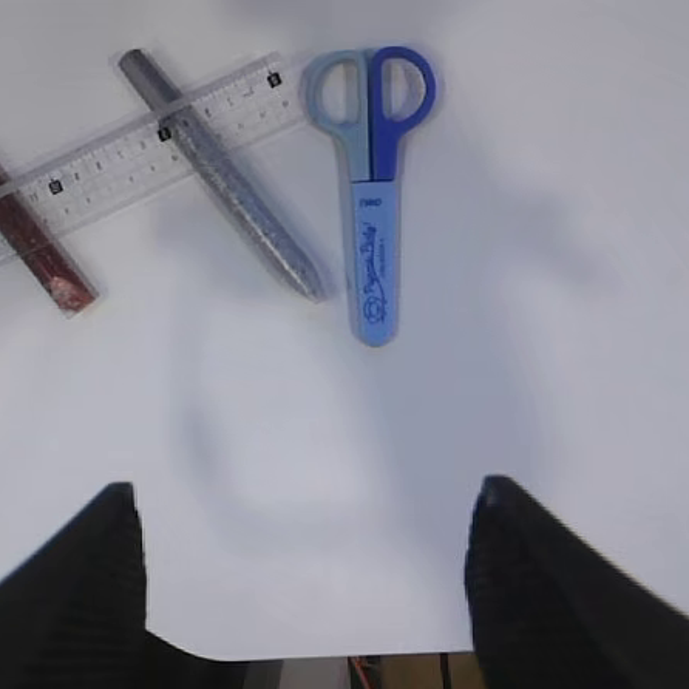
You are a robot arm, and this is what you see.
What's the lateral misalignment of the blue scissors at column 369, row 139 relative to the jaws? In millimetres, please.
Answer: From here, 33 mm right.
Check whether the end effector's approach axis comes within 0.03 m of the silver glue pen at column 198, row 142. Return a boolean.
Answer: false
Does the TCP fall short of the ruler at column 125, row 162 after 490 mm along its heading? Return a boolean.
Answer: false
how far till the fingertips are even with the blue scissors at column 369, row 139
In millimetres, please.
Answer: Around 222 mm to go.
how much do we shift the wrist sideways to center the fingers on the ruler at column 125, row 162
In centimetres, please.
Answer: Approximately 6.8 cm left.
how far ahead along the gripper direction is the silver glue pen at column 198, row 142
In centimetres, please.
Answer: 21.9 cm.
